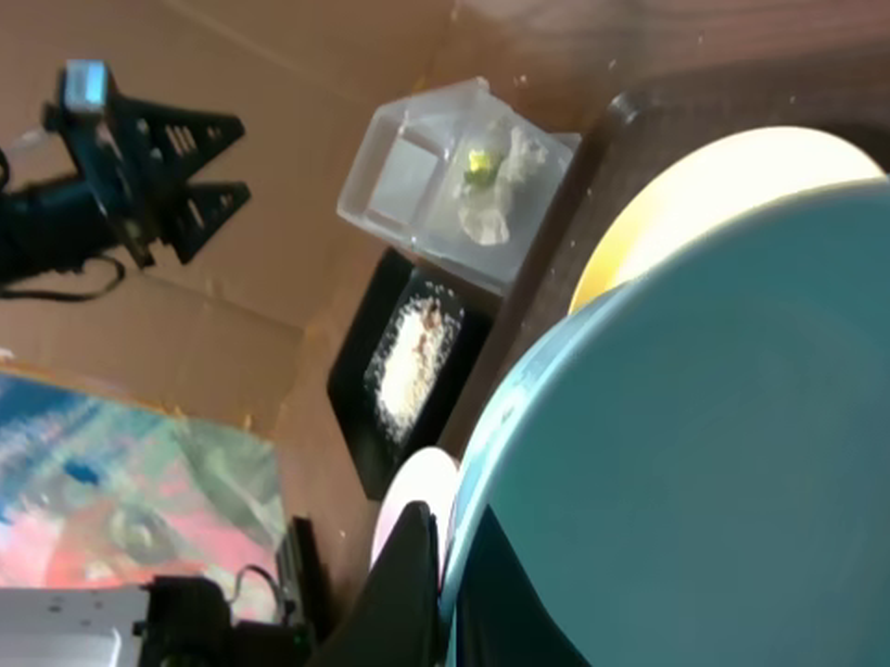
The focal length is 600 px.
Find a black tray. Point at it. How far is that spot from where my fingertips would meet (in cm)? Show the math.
Where the fingertips would meet: pixel (434, 551), depth ≈ 9.5 cm
Black tray: pixel (401, 280), depth ≈ 70.2 cm
Ahead = object depth − fingertip depth = 70.2 − 9.5 = 60.7 cm
Right of the fingertips ≈ -4.0 cm
Down from the fingertips ≈ -9.3 cm
Total distance = √(ahead² + right² + down²) = √(60.7² + (-4.0)² + (-9.3)²) = 61.5 cm
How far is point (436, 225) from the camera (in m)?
0.55
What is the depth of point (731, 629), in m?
0.13
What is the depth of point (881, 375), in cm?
12.1
